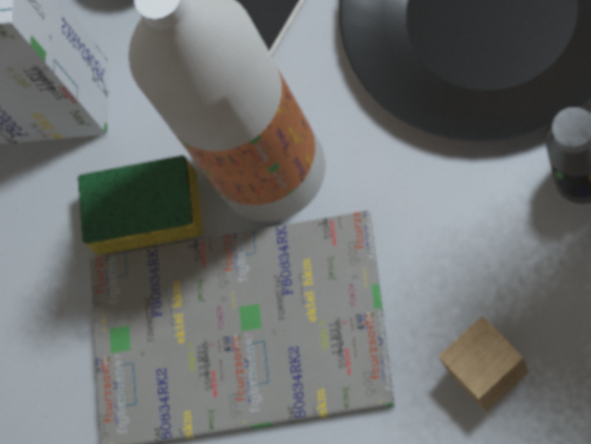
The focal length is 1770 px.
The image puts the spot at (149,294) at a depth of 138 cm.
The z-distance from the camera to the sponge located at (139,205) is 138 cm.
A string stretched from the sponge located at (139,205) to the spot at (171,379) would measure 14 cm.
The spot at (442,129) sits 136 cm from the camera.
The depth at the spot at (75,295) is 140 cm.
